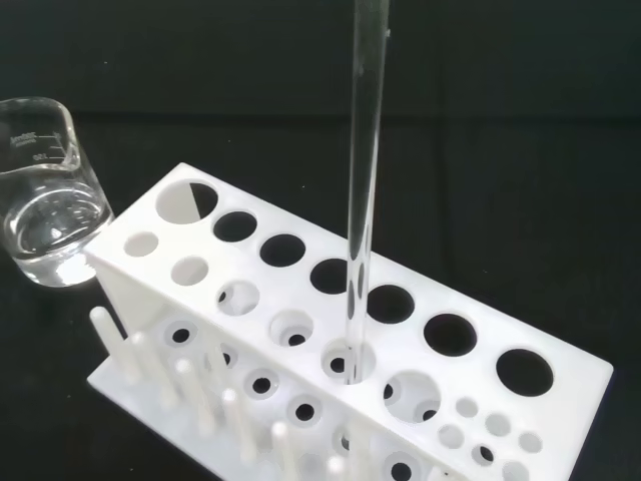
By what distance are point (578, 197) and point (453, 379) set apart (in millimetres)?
235

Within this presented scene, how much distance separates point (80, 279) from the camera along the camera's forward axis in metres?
0.384

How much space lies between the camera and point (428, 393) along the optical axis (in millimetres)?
320

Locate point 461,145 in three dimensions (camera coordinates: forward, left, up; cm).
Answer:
(45.8, -10.3, 7.2)

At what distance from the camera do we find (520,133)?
46.4 centimetres

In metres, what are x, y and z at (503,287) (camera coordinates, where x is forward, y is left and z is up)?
(0.375, -0.110, -0.028)

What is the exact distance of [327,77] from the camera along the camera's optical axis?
20.45 inches

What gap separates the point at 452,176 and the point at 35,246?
0.902 ft

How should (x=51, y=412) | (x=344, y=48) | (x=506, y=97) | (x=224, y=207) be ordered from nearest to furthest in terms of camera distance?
(x=224, y=207)
(x=51, y=412)
(x=506, y=97)
(x=344, y=48)

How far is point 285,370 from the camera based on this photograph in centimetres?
24.6

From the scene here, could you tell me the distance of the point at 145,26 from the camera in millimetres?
583

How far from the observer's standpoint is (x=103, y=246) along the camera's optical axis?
29.1cm

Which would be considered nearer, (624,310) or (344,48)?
(624,310)

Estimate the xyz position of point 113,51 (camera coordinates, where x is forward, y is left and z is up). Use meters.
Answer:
(0.557, 0.189, 0.172)

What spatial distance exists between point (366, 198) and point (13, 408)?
25.6 cm

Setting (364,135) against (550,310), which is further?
(550,310)

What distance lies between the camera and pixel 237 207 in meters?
0.303

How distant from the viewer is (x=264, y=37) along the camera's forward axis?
1.847 ft

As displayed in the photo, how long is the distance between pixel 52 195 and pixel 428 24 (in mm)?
377

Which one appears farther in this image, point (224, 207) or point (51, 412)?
point (51, 412)

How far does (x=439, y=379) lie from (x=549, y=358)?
45mm

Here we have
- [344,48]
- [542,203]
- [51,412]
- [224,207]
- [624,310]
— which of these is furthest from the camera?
[344,48]

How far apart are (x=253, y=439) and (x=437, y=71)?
13.88 inches
